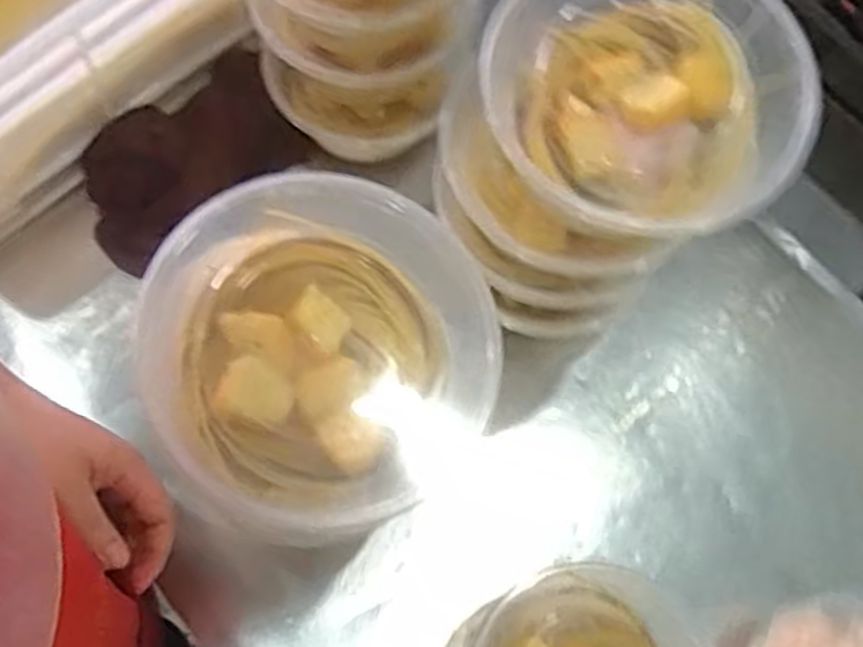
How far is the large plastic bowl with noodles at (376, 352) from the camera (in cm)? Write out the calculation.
Edges: (317, 171), (317, 546)
Physical size ≈ 18.7 cm
Size in the image = 546 − 171 = 375 px
Focal length ≈ 860 px
Distance = focal length × physical size / size in the image = 860 × 18.7 / 375 = 42.9 cm
